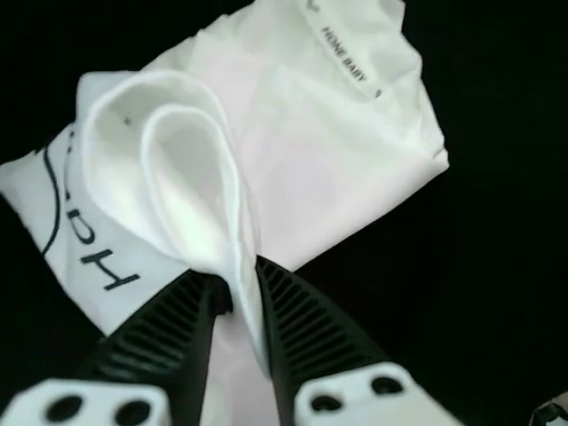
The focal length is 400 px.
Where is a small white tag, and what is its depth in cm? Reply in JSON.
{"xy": [335, 39], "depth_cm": 18.1}
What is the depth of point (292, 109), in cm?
18.1
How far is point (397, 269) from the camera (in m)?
0.218
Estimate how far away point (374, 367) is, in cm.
7.3
